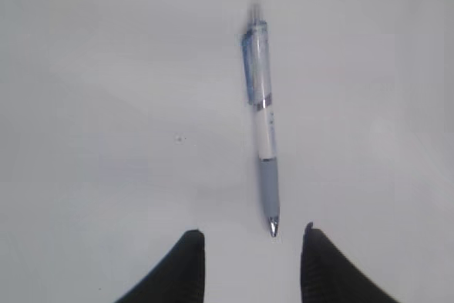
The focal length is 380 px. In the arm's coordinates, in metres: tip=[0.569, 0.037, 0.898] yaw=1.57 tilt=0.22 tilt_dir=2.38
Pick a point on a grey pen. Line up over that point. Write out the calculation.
Grey pen: at (254, 42)
Spot straight below the gripper: (221, 164)
Gap right in the image ≈ 0.020 m
Gap up in the image ≈ 0.077 m
Image right, in the arm's axes = (cos(yaw), sin(yaw)) = (cos(1.57), sin(1.57)) = (0.001, 1.000)
Image up, in the arm's axes = (-sin(yaw), cos(yaw)) = (-1.000, 0.001)
Move = gap right × image right + gap up × image up = 0.020 × (0.001, 1.000) + 0.077 × (-1.000, 0.001) = (-0.077, 0.020) m
Target = tip + move = (0.569, 0.037) + (-0.077, 0.020) = (0.492, 0.057) m
Length of the move = √((-0.077)² + 0.020²) = 0.080 m
Already lined up (within 0.02 m)? 0.080 ≥ 0.02, so no
